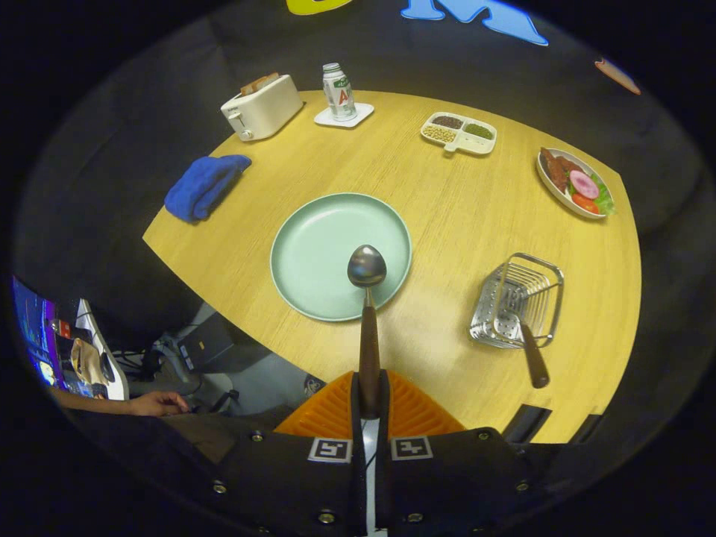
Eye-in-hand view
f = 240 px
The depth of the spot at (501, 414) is 220 millimeters.
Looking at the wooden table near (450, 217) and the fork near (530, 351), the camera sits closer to the fork.
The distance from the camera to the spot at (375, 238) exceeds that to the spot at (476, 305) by 80 millimeters.
